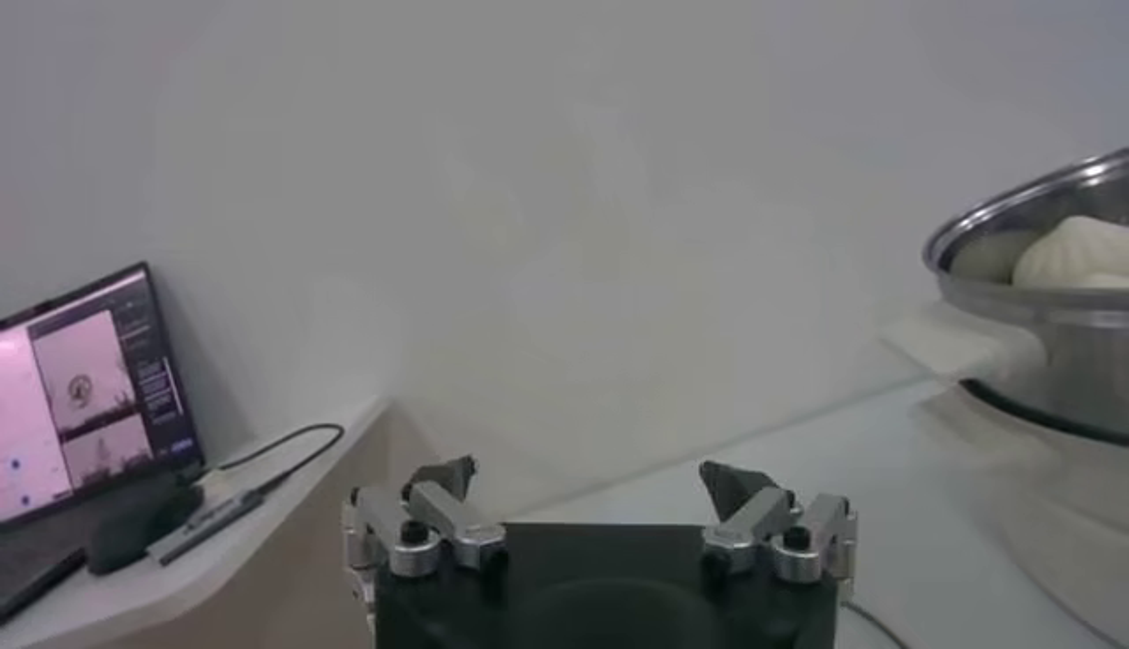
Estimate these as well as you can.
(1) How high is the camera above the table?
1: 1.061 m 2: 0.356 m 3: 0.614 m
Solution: 2: 0.356 m
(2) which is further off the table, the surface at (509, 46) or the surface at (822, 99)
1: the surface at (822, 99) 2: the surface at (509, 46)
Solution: 2: the surface at (509, 46)
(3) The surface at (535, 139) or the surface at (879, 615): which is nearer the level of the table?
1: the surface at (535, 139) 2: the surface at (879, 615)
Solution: 2: the surface at (879, 615)
